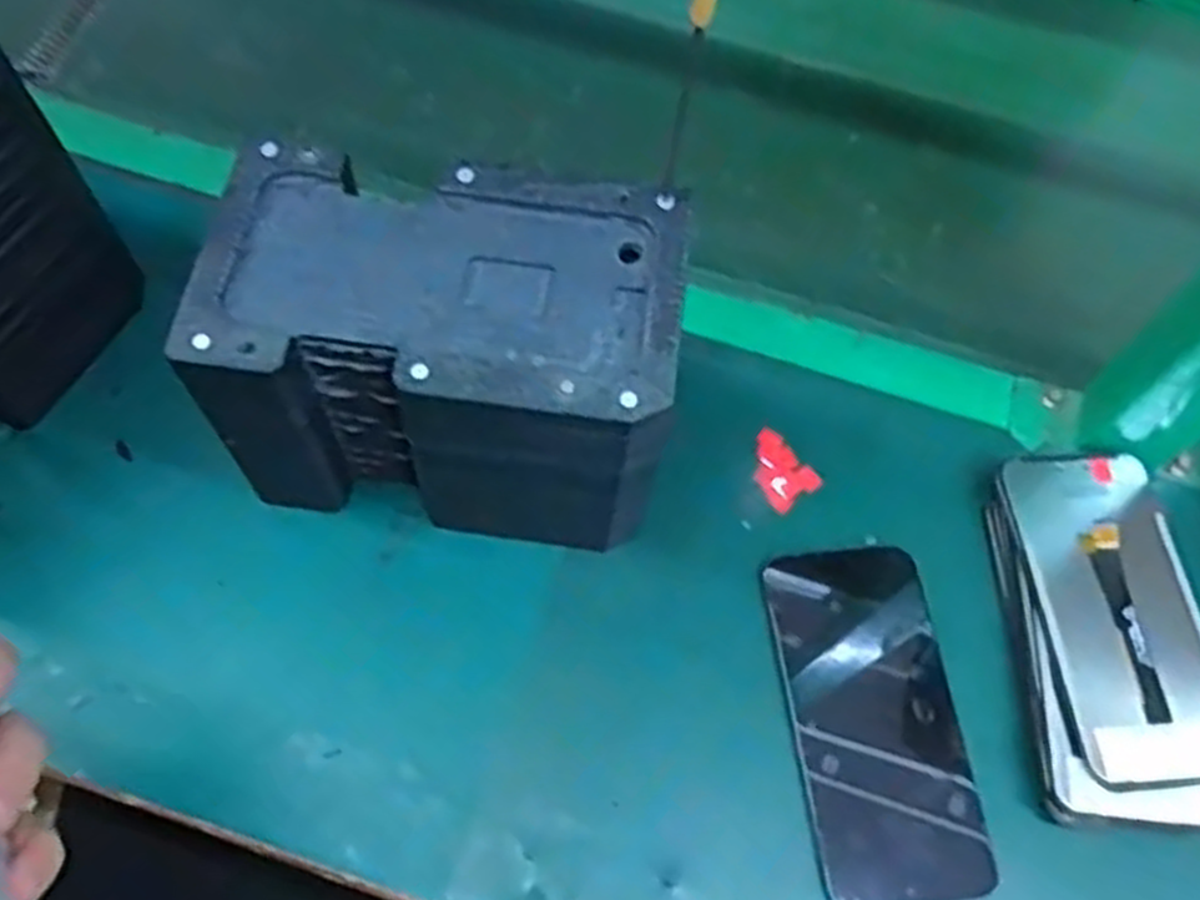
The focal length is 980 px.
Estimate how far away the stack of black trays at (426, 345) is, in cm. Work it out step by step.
Endpoints: (175, 312), (675, 378)
True span ~ 23.0 cm
Span in the image = sqrt((675 - 175)**2 + (378 - 312)**2) = 504 px
Depth = focal length * true span / span in the image = 980 * 23.0 / 504 = 44.7 cm
